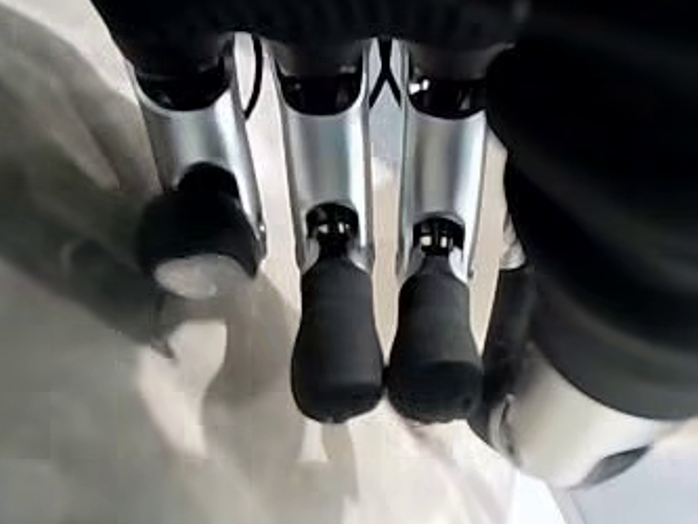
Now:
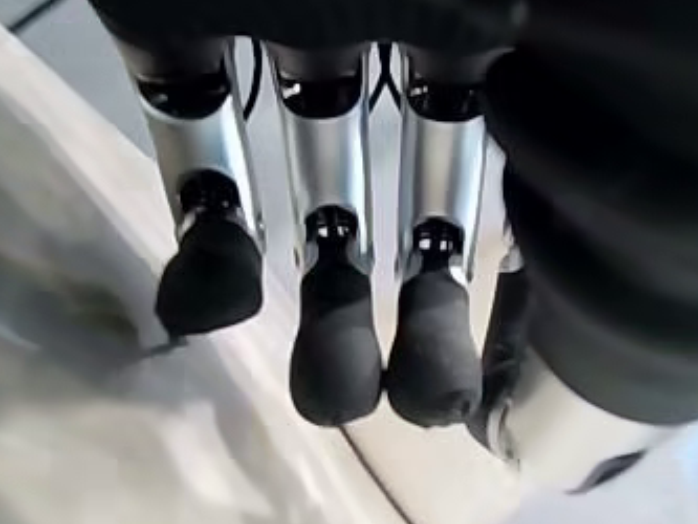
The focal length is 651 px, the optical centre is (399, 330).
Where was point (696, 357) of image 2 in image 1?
on the gripper
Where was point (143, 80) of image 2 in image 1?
on the gripper
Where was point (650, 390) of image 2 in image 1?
on the gripper
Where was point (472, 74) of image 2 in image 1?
on the gripper
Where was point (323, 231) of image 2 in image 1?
on the gripper
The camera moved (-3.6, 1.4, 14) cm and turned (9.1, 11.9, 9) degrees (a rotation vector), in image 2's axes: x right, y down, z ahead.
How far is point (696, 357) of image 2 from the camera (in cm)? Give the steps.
In image 1: it moves with the camera, so can't triangulate
Depth by eye ~ 7.6 cm
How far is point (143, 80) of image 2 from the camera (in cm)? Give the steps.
In image 1: it moves with the camera, so can't triangulate
Depth by eye ~ 11.7 cm
